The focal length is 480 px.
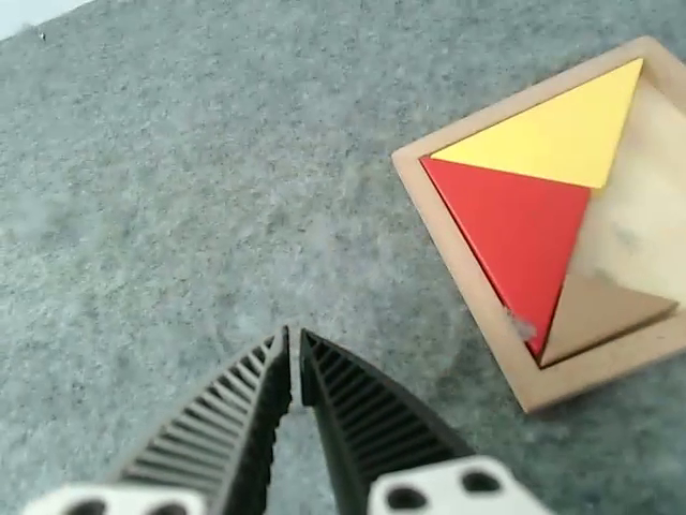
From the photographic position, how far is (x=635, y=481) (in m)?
0.144

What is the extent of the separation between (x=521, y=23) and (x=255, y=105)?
145 mm

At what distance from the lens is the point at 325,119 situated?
0.251 meters

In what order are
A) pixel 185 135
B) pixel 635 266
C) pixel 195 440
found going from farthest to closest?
1. pixel 185 135
2. pixel 635 266
3. pixel 195 440

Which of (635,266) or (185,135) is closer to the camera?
(635,266)

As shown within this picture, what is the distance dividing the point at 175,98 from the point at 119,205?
0.256 feet

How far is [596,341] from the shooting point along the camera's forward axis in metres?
0.156

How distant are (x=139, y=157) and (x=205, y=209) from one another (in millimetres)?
68

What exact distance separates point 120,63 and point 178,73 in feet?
0.188

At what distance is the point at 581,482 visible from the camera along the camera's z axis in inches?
5.81

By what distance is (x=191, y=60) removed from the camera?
1.021 ft

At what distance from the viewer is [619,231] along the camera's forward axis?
6.97 inches

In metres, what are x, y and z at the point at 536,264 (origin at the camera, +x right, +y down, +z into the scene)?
(0.070, 0.002, 0.173)

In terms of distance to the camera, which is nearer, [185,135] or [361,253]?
[361,253]

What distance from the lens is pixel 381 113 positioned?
242 millimetres

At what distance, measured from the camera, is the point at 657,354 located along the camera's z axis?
0.495 feet

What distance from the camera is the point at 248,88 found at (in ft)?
0.923

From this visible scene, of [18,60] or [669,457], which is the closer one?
[669,457]

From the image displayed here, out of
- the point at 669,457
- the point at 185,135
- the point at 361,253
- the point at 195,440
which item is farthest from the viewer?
the point at 185,135

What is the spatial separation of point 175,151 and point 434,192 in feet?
0.509

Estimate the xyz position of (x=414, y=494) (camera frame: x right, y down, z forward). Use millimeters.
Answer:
(11, 34, 71)

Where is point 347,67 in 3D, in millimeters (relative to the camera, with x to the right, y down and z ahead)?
(4, -105, 266)

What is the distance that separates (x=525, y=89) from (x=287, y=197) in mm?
122
